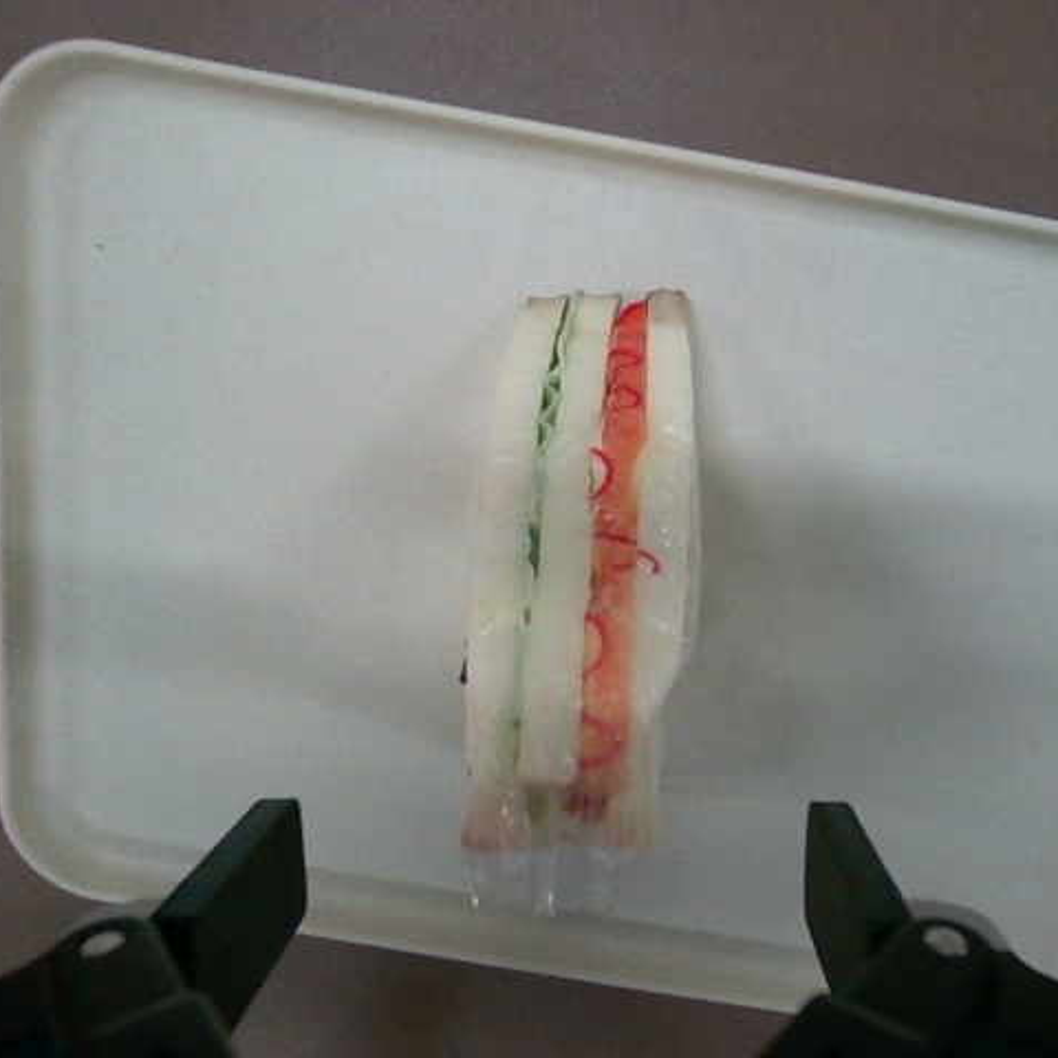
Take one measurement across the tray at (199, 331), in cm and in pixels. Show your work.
Real span: about 27.1 cm
Edges: (526, 968), (678, 151)
Apparent span = sqrt((678 - 526)^2 + (968 - 151)^2) = 831 px
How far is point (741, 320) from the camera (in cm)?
24.4
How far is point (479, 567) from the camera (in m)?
0.186
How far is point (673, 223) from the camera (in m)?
0.237
